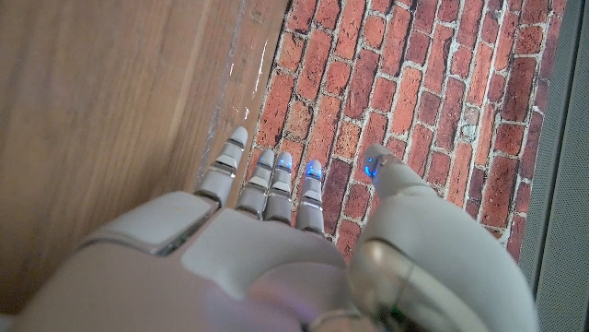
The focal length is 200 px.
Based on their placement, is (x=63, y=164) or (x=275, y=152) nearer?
(x=63, y=164)

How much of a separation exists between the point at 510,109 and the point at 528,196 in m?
0.242

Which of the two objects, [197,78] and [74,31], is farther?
[197,78]

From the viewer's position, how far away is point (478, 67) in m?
0.603

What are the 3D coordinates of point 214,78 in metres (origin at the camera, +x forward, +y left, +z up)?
(0.239, 0.097, 0.102)

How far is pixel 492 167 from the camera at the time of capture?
1.993 feet

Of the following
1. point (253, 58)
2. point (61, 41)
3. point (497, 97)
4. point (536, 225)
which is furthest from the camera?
point (536, 225)

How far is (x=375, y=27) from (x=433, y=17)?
181 mm

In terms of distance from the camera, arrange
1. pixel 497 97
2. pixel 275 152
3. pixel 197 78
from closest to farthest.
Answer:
pixel 197 78 < pixel 275 152 < pixel 497 97

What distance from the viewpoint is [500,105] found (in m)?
0.622

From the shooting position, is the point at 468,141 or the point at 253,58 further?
the point at 468,141

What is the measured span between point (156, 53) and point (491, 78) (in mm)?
845

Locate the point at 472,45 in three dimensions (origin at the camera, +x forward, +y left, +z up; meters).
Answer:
(0.604, -0.515, 0.347)

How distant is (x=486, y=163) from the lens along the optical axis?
24.00 inches

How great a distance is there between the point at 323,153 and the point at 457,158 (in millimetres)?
392

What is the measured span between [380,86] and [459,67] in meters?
0.252

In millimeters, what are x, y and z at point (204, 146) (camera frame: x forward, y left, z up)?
(255, 116, 31)

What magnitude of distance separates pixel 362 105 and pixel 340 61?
0.126 m

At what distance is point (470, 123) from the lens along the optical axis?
0.595 m

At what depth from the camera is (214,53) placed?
0.735 ft

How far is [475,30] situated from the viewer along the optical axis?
60.7cm

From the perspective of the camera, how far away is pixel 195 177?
9.90 inches

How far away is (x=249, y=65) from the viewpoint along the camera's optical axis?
35.5 cm
